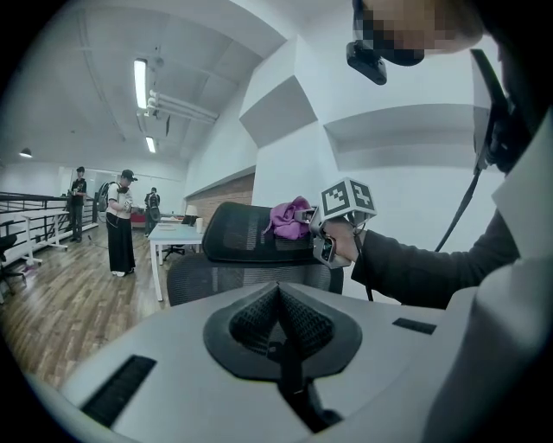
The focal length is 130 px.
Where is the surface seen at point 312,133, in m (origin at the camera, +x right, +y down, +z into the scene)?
(0.148, -0.348, 0.465)

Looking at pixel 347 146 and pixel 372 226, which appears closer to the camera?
pixel 372 226

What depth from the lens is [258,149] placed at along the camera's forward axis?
747 millimetres

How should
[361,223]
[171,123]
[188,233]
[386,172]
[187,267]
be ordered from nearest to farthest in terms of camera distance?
[361,223], [187,267], [386,172], [188,233], [171,123]

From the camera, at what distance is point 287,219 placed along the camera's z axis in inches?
14.13

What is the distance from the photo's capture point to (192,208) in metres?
2.084

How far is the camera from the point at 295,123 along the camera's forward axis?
0.503 meters

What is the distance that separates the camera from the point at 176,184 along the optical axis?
156.34 inches

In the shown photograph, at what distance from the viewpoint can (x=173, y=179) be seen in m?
3.853

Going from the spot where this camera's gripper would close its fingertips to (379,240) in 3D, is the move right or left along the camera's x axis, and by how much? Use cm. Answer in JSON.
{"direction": "right", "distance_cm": 16.6}

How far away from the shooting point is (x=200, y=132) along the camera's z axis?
2727 millimetres

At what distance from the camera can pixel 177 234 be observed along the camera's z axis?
1.370 metres

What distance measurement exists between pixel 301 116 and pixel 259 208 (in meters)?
0.438

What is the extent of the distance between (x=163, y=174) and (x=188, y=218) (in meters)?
3.206

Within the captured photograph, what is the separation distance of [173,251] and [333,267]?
3.196 m

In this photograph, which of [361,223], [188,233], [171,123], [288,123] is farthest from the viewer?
[171,123]

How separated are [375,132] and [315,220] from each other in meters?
0.524

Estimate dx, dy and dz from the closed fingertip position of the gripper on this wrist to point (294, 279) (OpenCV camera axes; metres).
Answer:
(0.050, 0.136, 0.279)

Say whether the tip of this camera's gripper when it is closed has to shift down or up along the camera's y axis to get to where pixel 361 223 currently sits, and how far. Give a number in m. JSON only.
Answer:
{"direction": "up", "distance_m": 0.046}

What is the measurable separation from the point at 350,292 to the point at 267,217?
0.485 m

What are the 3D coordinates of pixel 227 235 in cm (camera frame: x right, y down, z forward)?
(-12.0, 4.1, 31.4)

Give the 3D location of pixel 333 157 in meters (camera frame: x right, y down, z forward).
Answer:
(0.257, -0.280, 0.527)

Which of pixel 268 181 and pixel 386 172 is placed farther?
pixel 268 181

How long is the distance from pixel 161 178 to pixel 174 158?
856 millimetres

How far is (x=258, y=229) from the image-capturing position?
371 mm

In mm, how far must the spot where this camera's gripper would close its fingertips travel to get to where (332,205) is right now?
162

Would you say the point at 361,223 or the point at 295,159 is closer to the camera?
the point at 361,223
